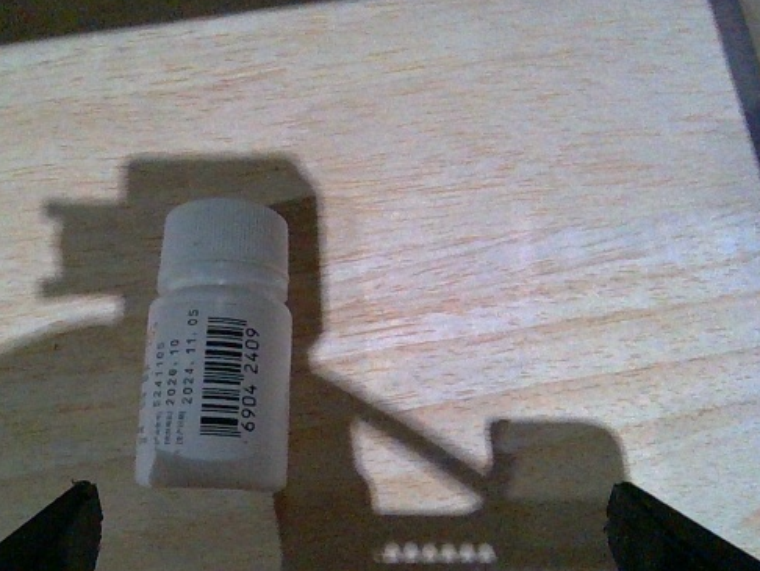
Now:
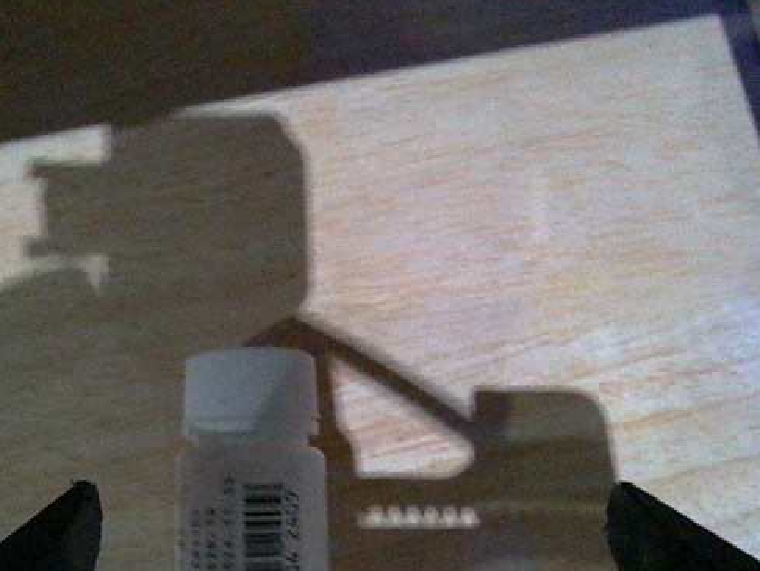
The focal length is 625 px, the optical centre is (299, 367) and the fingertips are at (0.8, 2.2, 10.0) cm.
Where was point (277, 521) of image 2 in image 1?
[237, 353]
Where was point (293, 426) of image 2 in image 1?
[261, 277]
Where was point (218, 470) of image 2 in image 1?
[184, 304]
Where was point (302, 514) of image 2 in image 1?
[263, 352]
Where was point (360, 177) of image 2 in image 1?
[346, 82]
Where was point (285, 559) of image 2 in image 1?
[243, 389]
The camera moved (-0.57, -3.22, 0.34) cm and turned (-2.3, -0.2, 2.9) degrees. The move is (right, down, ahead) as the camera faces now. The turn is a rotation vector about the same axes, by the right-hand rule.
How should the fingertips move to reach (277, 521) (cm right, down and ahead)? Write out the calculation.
In image 1: (237, 353)
Lens distortion: small
With the camera's turn undone = (237, 353) rotated by (2.3, 0.2, -2.9) degrees = (238, 331)
Shift in y = 331 − 521 = -190 px
Pixels from centre = 331 − 367 = -36 px
Depth = (focal length × move down − pixels from centre × move ahead) / shift = (625 × (-3.22) − (-36) × 0.34) / (-190) = (-2012.5 − (-12.24)) / (-190) = -2000.26 / (-190) = 10.5 cm
Right of the camera = (x − centre x) × depth / focal length = (277 − 299) × 10.5 / 625 = -0.4 cm
Down from the camera = (y − centre y) × depth / focal length = (521 − 367) × 10.5 / 625 = 2.6 cm
Offset = (right, down, depth) − fingertips = (-0.4, 2.6, 10.5) − (0.8, 2.2, 10.0) = (-1.2, 0.4, 0.5) cm
Would the fingertips close on that exact spot? yes
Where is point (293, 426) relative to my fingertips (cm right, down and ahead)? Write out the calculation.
In image 1: (261, 277)
Lens distortion: small
With the camera's turn undone = (261, 277) rotated by (2.3, 0.2, -2.9) degrees = (258, 253)
Shift in y = 253 − 426 = -173 px
Pixels from centre = 253 − 367 = -114 px
Depth = (focal length × move down − pixels from centre × move ahead) / shift = (625 × (-3.22) − (-114) × 0.34) / (-173) = (-2012.5 − (-38.76)) / (-173) = -1973.74 / (-173) = 11.4 cm
Right of the camera = (x − centre x) × depth / focal length = (293 − 299) × 11.4 / 625 = -0.1 cm
Down from the camera = (y − centre y) × depth / focal length = (426 − 367) × 11.4 / 625 = 1.1 cm
Offset = (right, down, depth) − fingertips = (-0.1, 1.1, 11.4) − (0.8, 2.2, 10.0) = (-0.9, -1.1, 1.4) cm
Would the fingertips close on that exact spot? no
